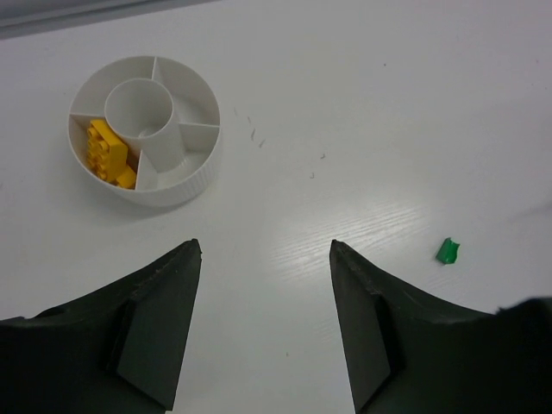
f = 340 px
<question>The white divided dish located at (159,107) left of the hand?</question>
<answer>Yes</answer>
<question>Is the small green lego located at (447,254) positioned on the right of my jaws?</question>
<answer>Yes</answer>
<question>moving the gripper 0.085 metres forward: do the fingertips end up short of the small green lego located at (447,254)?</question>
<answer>Yes</answer>
